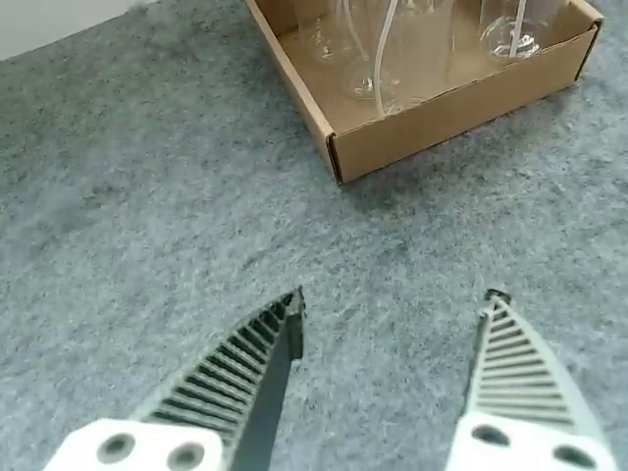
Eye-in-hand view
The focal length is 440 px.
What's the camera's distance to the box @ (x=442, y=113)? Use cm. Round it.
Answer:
23 cm
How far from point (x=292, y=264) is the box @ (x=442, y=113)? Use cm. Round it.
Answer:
11 cm
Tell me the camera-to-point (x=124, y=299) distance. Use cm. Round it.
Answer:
24 cm
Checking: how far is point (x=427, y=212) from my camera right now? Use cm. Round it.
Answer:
23 cm
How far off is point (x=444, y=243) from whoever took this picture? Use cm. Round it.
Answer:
22 cm
